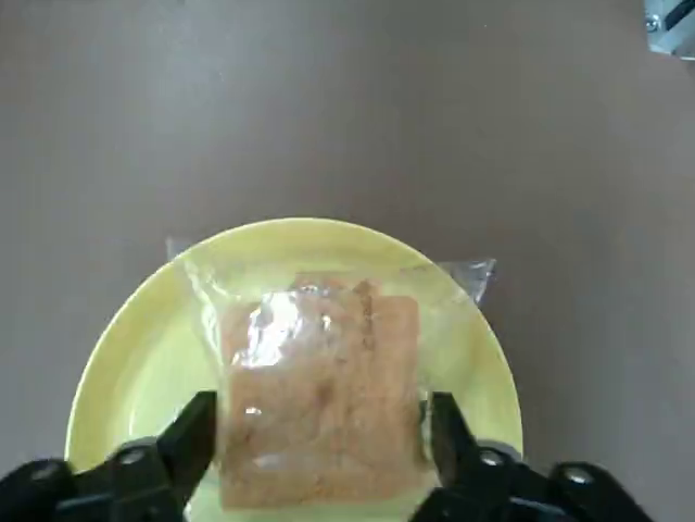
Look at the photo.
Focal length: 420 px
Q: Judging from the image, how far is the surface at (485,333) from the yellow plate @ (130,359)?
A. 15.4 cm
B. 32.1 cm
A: A. 15.4 cm
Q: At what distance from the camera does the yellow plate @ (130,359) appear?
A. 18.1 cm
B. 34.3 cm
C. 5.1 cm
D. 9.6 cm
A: A. 18.1 cm
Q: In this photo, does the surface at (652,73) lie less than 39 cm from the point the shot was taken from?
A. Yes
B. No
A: A. Yes
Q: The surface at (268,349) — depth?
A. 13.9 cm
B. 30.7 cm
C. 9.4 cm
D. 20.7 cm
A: A. 13.9 cm
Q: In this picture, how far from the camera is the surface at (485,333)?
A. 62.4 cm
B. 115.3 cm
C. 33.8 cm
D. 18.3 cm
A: D. 18.3 cm
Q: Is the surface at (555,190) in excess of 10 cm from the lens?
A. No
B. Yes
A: B. Yes
